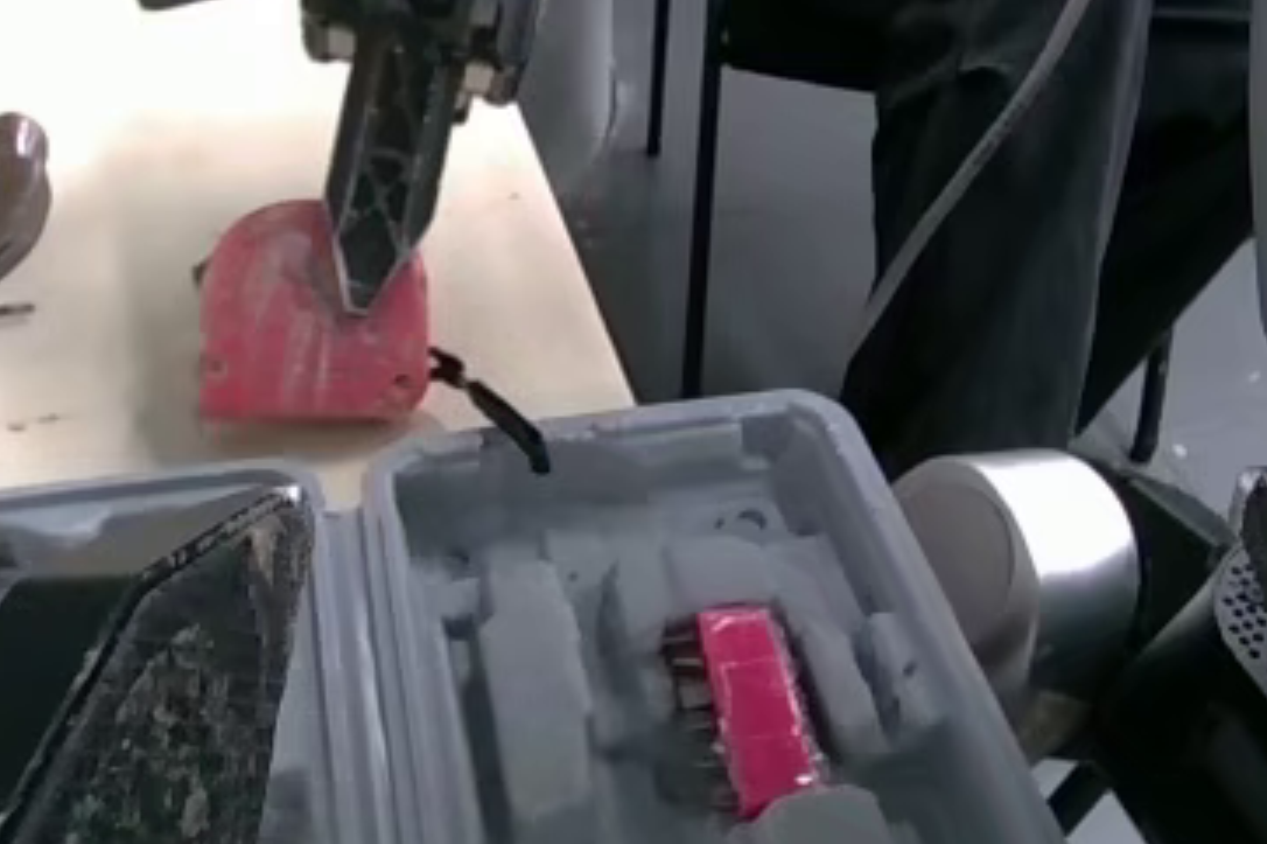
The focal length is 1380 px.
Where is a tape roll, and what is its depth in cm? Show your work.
Location: (1023, 537)
Opposite edges: (988, 457), (1096, 674)
Size in the image = √((1096 − 988)² + (674 − 457)²) = 242 px
Physical size ≈ 7.0 cm
Distance = focal length × physical size / size in the image = 1380 × 7.0 / 242 = 39.9 cm
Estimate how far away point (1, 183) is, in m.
0.40
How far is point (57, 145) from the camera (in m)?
0.43
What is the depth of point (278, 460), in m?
0.32
